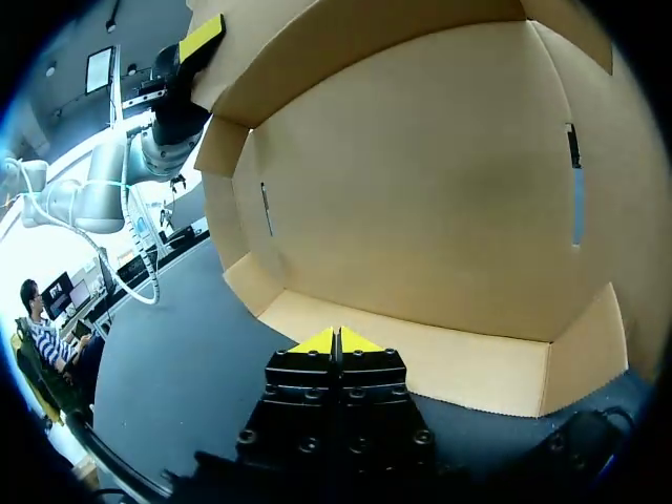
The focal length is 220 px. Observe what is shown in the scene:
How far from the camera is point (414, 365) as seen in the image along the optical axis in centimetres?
8.5

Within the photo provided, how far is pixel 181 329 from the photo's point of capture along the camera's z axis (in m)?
0.18

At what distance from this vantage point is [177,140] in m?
0.19

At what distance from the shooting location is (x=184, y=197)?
234.7 centimetres

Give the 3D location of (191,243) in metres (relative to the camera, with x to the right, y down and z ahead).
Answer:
(-0.837, -0.051, 1.064)

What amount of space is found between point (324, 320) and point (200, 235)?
1.25 metres

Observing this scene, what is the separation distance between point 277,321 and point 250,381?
5.5 centimetres

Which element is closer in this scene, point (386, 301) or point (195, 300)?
point (386, 301)

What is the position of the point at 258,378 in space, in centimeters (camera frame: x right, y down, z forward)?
(-4.5, 7.2, 10.5)

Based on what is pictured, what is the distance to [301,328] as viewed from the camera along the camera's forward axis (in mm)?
134

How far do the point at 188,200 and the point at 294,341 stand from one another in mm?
3076

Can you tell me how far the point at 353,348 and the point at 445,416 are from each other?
0.05 m

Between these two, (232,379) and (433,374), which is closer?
(433,374)

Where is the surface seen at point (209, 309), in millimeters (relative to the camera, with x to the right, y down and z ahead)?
(-136, 60, 199)

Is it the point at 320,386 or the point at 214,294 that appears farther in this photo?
the point at 214,294

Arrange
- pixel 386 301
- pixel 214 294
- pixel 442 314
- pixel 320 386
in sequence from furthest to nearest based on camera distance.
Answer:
pixel 214 294
pixel 386 301
pixel 442 314
pixel 320 386

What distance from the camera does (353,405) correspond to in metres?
0.06

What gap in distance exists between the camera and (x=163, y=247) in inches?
36.74

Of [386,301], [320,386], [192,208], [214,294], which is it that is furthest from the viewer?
[192,208]

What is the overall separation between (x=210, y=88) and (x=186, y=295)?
263 millimetres

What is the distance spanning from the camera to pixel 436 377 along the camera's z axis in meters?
0.08

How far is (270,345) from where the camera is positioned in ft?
0.42

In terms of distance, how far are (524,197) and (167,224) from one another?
287.4 centimetres
